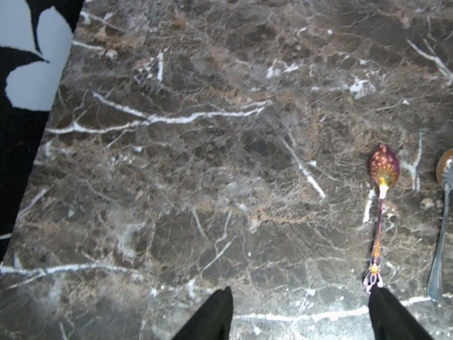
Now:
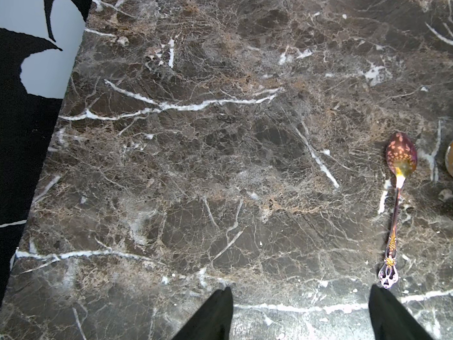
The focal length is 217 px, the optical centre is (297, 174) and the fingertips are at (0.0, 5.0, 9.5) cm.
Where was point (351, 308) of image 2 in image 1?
[338, 315]
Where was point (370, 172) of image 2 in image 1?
[355, 182]
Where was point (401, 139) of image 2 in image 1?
[385, 150]
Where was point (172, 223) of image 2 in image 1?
[161, 235]
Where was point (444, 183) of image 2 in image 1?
[425, 192]
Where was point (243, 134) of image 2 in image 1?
[231, 146]
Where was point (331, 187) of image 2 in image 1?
[317, 197]
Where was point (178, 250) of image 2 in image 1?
[167, 262]
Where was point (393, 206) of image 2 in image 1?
[377, 215]
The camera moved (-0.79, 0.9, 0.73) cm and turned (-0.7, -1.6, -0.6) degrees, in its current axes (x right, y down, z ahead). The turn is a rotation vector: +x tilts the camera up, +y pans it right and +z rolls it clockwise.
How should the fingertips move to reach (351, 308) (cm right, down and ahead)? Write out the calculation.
In image 1: (338, 315)
Lens distortion: small
Corrected for the turn = (338, 315) rotated by (0.7, 1.6, 0.6) degrees = (342, 312)
Disparity in x = 342 - 351 = -9 px, too small to triangulate
Depth by eye ≈ 23.6 cm
Right of the camera ≈ 5.9 cm
Down from the camera ≈ 13.6 cm
Offset = (right, down, depth) - fingertips = (5.9, 13.6, 23.6) - (0.0, 5.0, 9.5) = (5.9, 8.6, 14.1) cm
Would closing now pinch that exact spot? no
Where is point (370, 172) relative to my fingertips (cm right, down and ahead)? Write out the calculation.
In image 1: (355, 182)
Lens distortion: small
Corrected for the turn = (355, 182) rotated by (0.7, 1.6, 0.6) degrees = (361, 180)
Disparity in x = 361 - 370 = -9 px, too small to triangulate
Depth by eye ≈ 25.7 cm
Right of the camera = (x - centre x) × depth / focal length = (370 - 297) × 25.7 / 217 = 8.6 cm
Down from the camera = (y - centre y) × depth / focal length = (172 - 174) × 25.7 / 217 = -0.2 cm
Offset = (right, down, depth) - fingertips = (8.6, -0.2, 25.7) - (0.0, 5.0, 9.5) = (8.6, -5.2, 16.2) cm
Would closing now pinch that exact spot? no
